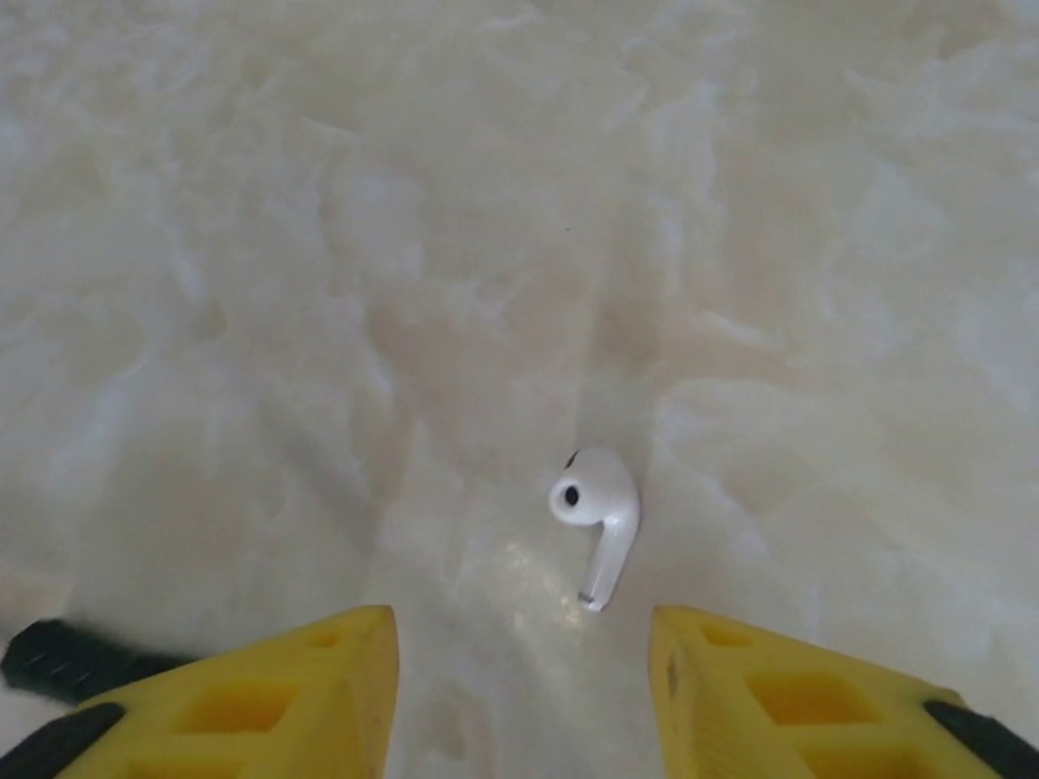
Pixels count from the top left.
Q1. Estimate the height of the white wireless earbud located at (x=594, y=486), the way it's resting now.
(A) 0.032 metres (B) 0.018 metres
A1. B

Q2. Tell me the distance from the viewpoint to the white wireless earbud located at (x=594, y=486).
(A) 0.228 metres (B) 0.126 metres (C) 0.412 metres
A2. B

